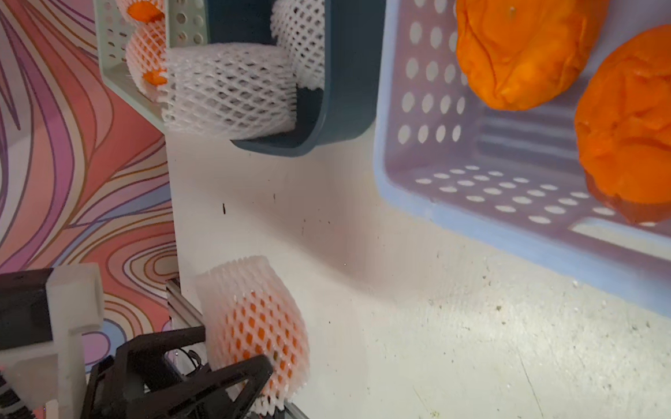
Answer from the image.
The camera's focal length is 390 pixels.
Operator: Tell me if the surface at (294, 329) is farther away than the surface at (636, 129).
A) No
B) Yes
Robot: B
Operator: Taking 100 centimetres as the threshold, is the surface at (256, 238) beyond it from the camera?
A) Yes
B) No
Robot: B
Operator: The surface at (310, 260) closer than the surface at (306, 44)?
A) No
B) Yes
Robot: A
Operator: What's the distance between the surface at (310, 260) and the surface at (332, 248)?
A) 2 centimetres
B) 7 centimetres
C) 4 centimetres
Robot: C
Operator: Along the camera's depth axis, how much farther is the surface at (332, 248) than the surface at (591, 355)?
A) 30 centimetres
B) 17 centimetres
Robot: B
